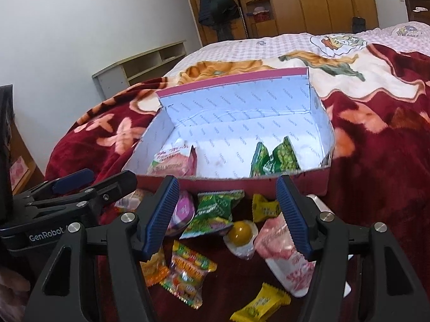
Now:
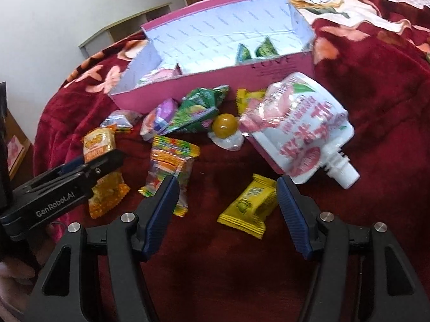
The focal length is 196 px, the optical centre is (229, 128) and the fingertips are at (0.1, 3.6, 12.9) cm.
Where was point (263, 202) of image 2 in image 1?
[268, 310]
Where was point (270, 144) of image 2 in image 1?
[279, 270]
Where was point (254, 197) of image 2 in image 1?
[261, 307]
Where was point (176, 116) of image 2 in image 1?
[194, 221]
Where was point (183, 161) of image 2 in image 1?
[202, 274]
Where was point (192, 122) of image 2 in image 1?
[210, 232]
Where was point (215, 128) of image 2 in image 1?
[230, 235]
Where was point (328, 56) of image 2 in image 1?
[344, 154]
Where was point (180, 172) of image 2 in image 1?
[199, 280]
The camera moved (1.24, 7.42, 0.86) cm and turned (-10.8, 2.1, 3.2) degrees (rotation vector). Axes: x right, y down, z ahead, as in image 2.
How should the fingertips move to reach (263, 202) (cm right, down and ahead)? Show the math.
In image 1: (268, 310)
Lens distortion: too large to triangulate
Depth by eye: about 12.1 cm
Right of the camera: about 2.3 cm
Down from the camera: about 4.9 cm
From the fingertips = (right, down, depth) - fingertips = (2.3, 4.9, 12.1) - (0.1, 3.6, 12.9) = (2.2, 1.3, -0.8) cm
Between the fingers? maybe
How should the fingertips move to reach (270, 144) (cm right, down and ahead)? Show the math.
In image 1: (279, 270)
Lens distortion: too large to triangulate
Depth by eye: about 13.1 cm
Right of the camera = (x - centre x) * depth / focal length = (270 - 229) * 13.1 / 196 = 2.7 cm
Down from the camera = (y - centre y) * depth / focal length = (144 - 128) * 13.1 / 196 = 1.1 cm
From the fingertips = (right, down, depth) - fingertips = (2.7, 1.1, 13.1) - (0.1, 3.6, 12.9) = (2.6, -2.5, 0.2) cm
Between the fingers? no
